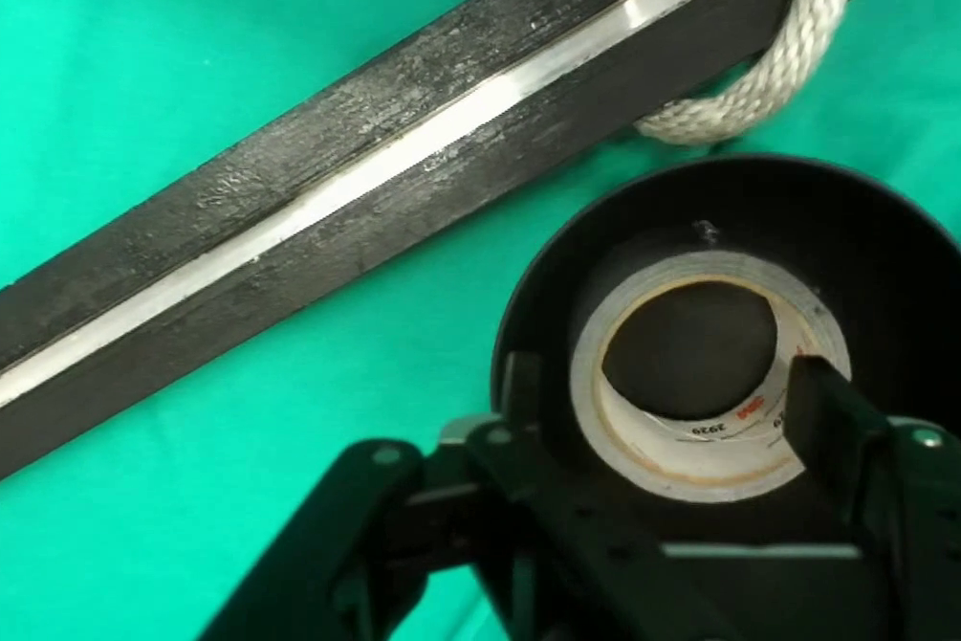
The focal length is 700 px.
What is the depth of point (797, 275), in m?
0.266
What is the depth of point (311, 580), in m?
0.088
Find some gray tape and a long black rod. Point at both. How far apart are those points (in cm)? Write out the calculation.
Gray tape: pixel (670, 451), depth ≈ 27.9 cm
Long black rod: pixel (240, 187), depth ≈ 27.0 cm
Gap across the image ≈ 19.7 cm
Depth gap = 27.9 − 27.0 = 0.9 cm
Total distance = √(gap across the image² + depth gap²) = √(19.7² + 0.9²) = 19.7 cm
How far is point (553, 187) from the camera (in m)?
0.280
